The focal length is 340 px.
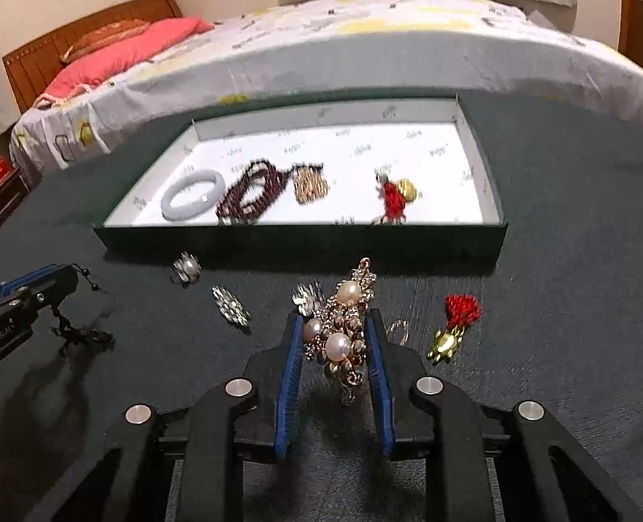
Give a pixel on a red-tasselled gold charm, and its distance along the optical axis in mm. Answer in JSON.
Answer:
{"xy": [452, 330], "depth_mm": 170}

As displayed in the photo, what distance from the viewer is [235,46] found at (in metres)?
0.645

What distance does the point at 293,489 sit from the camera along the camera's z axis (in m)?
0.131

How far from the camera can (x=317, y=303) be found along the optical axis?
0.199 metres

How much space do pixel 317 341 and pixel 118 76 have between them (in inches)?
49.92

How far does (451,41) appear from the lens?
41.4 cm

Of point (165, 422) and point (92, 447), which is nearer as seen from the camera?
point (165, 422)

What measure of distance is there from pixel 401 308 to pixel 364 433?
7.6 centimetres

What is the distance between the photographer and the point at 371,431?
145 millimetres

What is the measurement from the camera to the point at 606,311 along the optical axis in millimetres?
151

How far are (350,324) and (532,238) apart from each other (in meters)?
0.167

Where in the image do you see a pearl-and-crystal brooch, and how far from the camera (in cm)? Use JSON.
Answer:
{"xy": [338, 333], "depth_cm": 11.5}

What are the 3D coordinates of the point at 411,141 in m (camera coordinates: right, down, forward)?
(0.089, -0.119, 0.310)

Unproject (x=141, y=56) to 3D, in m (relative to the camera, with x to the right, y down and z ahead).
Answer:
(-0.767, -0.837, 1.057)

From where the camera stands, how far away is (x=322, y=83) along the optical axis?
0.520 m

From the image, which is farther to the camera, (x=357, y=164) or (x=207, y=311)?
(x=357, y=164)

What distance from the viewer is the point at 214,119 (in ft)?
1.251

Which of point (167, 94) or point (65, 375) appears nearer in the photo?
point (65, 375)

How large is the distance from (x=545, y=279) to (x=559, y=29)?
2.027 metres
